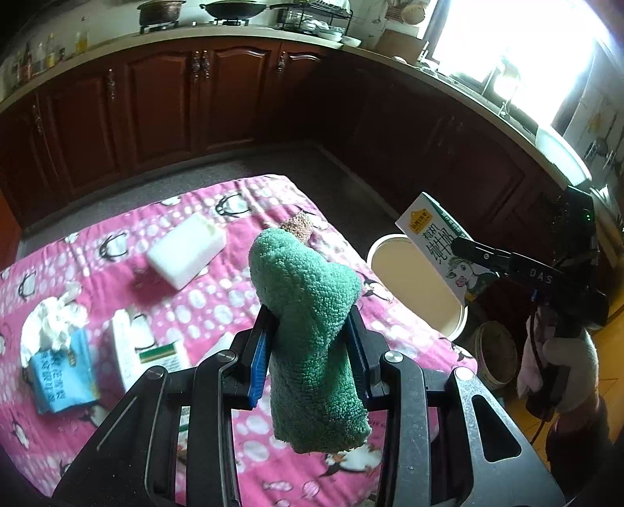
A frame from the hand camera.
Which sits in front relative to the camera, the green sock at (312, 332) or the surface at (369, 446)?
green sock at (312, 332)

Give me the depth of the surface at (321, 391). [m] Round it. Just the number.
0.09

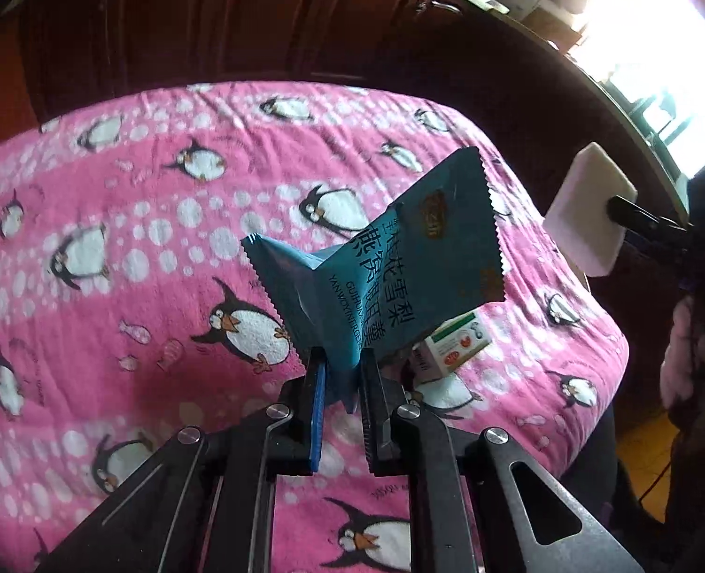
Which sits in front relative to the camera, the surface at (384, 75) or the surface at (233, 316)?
surface at (233, 316)

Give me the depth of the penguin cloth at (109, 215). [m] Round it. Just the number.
0.15

